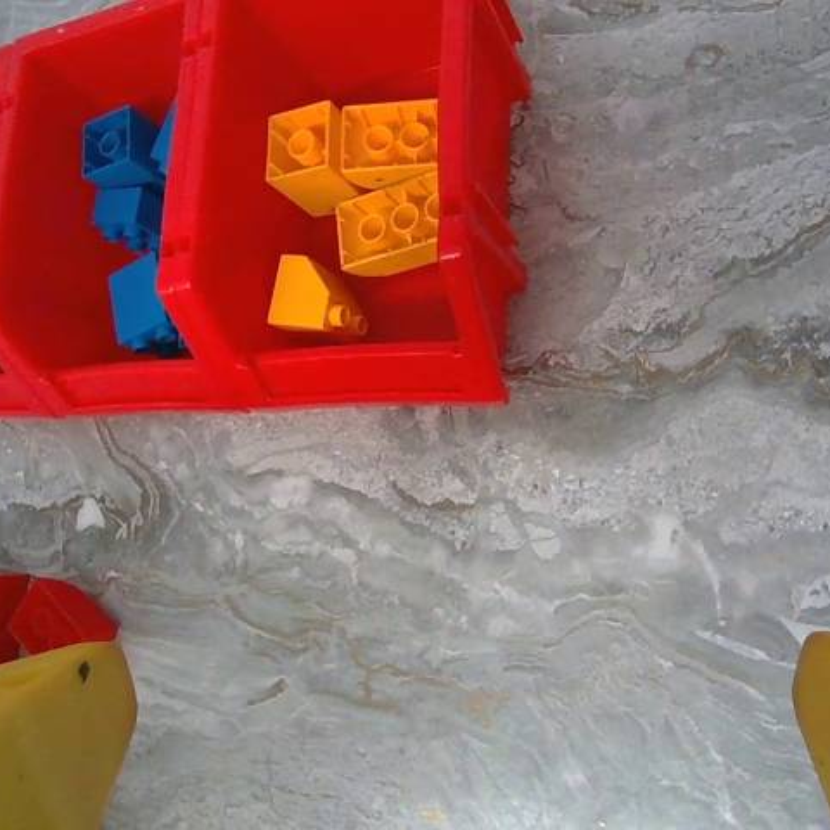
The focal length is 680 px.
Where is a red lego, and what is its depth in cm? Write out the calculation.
Pixel: (57, 614)
Endpoints: (11, 620), (96, 605)
Size in the image = √((96 - 11)² + (620 - 605)²) = 86 px
Physical size ≈ 4.6 cm
Depth = focal length · physical size / size in the image = 680 · 4.6 / 86 = 36.4 cm
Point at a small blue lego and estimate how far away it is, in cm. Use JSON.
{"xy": [146, 329], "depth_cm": 32.5}
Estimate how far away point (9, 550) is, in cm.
38.9
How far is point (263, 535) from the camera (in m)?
0.32
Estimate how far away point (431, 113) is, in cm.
29.2
